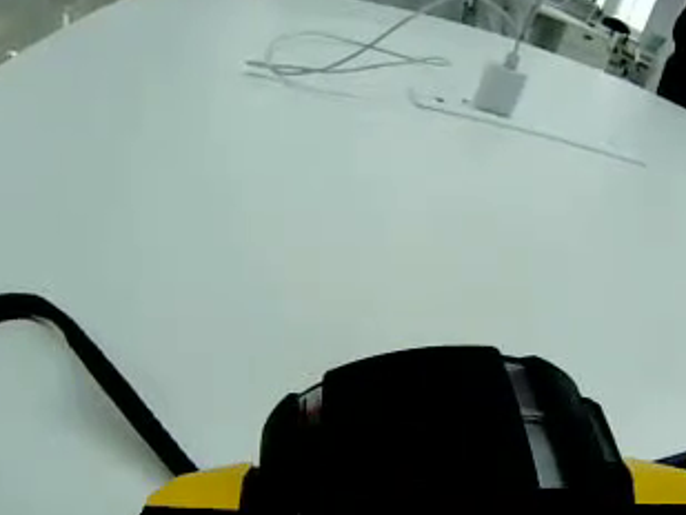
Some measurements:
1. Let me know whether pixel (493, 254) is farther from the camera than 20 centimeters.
Yep
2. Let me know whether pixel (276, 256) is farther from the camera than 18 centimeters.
Yep
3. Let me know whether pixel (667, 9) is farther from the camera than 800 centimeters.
Nope
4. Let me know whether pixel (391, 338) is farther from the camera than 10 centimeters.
Yep
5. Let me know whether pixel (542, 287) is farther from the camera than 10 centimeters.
Yep
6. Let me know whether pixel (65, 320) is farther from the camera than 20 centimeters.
Nope
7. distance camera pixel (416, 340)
About 21.1 centimeters from the camera.
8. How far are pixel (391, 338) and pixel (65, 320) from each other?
Straight line: 14.0 centimeters.
